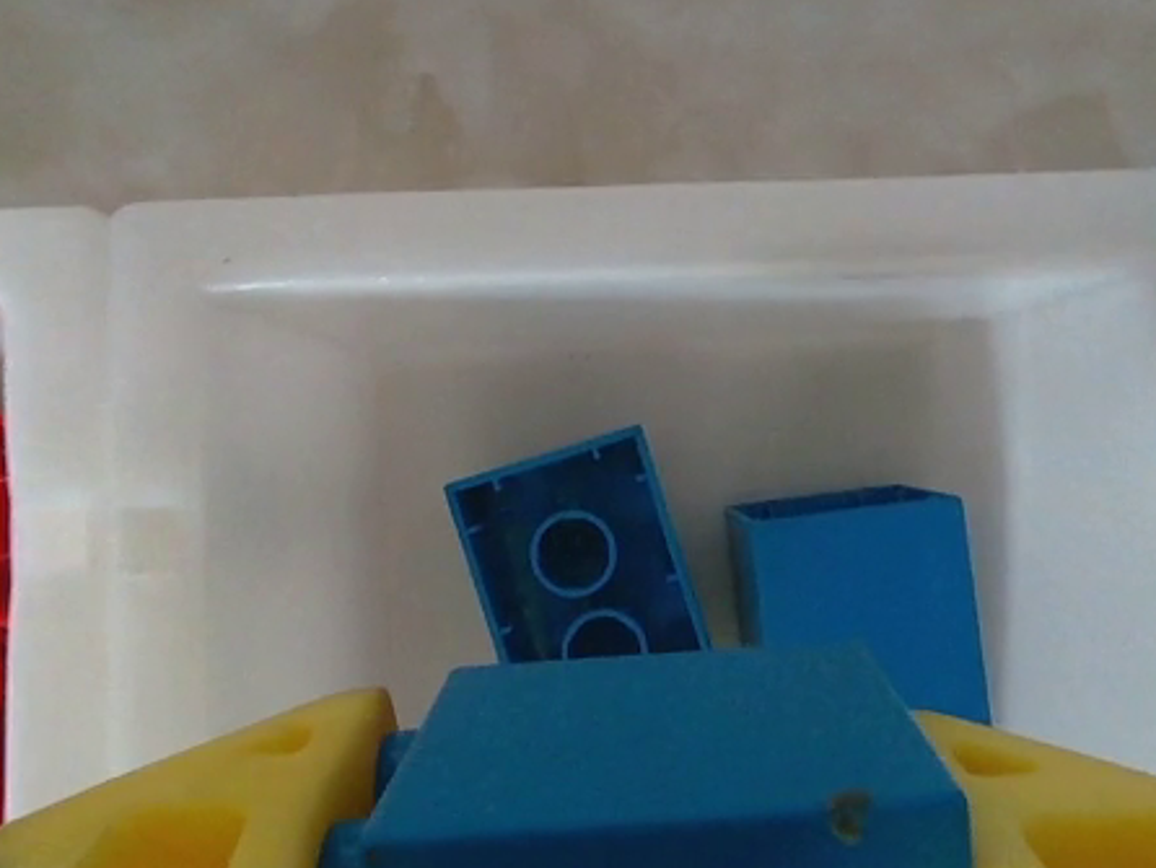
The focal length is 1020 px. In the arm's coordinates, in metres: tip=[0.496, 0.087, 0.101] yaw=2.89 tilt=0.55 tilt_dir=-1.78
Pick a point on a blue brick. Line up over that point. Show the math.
Blue brick: pixel (664, 817)
Spot straight below the gripper: (631, 758)
Offset right in the picture ≈ 0.003 m
Offset up in the picture ≈ 0.005 m, ignoring height (the point only appears below the landing spot because of the viewpoint)
Picture right, in the arm's axes = (cos(yaw), sin(yaw)) = (cos(2.89), sin(2.89)) = (-0.969, 0.249)
Picture up, in the arm's axes = (-sin(yaw), cos(yaw)) = (-0.249, -0.969)
Move = offset right * picture right + offset up * picture up = 0.003 * (-0.969, 0.249) + 0.005 * (-0.249, -0.969) = (-0.004, -0.004) m
Target = tip + move = (0.496, 0.087) + (-0.004, -0.004) = (0.492, 0.083) m
Length of the move = sqrt((-0.004)^2 + (-0.004)^2) = 0.006 m
Lined up before moving (within 0.02 m)? 0.006 < 0.02, so yes
